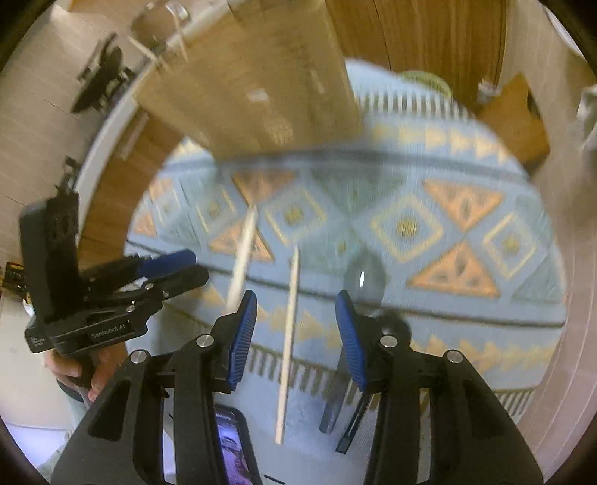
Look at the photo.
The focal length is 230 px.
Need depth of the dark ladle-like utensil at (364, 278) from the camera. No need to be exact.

Approx. 176 millimeters

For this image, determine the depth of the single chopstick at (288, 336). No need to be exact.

Approx. 188 millimeters

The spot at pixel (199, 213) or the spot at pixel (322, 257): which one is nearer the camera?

The spot at pixel (322, 257)

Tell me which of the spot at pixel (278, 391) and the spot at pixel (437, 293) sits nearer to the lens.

The spot at pixel (437, 293)

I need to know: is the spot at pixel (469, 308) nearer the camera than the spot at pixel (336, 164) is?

Yes

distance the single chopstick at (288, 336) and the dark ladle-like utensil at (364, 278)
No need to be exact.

Approx. 81 millimeters

